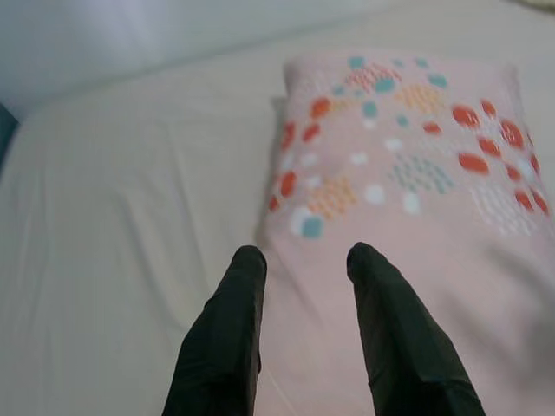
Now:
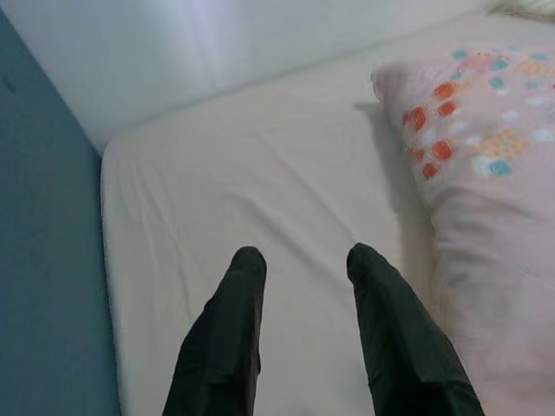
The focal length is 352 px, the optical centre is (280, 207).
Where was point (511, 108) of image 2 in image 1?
[363, 148]
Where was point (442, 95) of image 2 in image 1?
[316, 113]
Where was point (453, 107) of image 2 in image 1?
[316, 132]
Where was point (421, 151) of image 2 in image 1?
[276, 177]
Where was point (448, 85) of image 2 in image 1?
[327, 101]
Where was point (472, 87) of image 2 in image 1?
[344, 111]
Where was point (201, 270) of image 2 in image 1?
[60, 273]
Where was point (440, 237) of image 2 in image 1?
hidden
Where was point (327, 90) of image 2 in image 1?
[258, 74]
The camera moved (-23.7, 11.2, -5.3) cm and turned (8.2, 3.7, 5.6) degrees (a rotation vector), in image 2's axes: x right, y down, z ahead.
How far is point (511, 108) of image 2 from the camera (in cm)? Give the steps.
Match in image 1: (363, 148)
Lens distortion: small
Corrected for the turn = (363, 148) rotated by (-8.2, -3.7, -5.6) degrees = (335, 193)
Disparity in x = 335 - 511 = -176 px
Pixels from centre = 335 - 280 = 55 px
Depth = (focal length · move right - pixels from centre · move ahead) / disparity = (352 · (-23.7) - 55 · (-5.3)) / (-176) = (-8342.4 - (-291.5)) / (-176) = -8050.9 / (-176) = 45.7 cm
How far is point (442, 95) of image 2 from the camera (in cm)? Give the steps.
Match in image 1: (316, 113)
Lens distortion: small
Corrected for the turn = (316, 113) rotated by (-8.2, -3.7, -5.6) degrees = (286, 164)
Disparity in x = 286 - 442 = -156 px
Pixels from centre = 286 - 280 = 6 px
Depth = (focal length · move right - pixels from centre · move ahead) / disparity = (352 · (-23.7) - 6 · (-5.3)) / (-156) = (-8342.4 - (-31.8)) / (-156) = -8310.6 / (-156) = 53.3 cm
